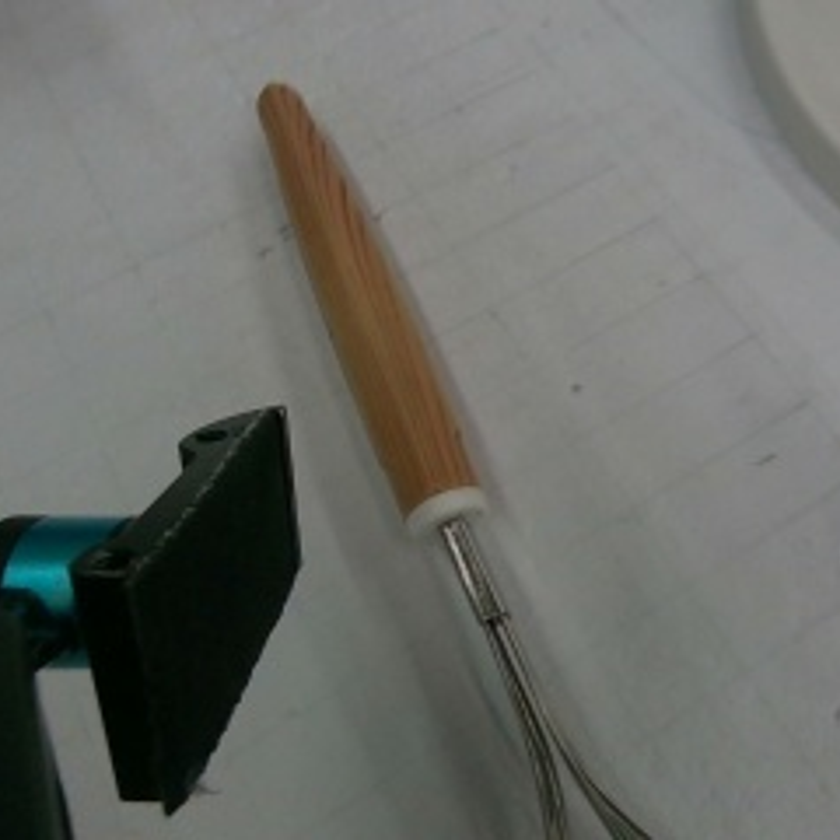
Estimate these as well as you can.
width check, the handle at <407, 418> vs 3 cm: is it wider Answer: no
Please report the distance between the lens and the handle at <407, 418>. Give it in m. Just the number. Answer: 0.149
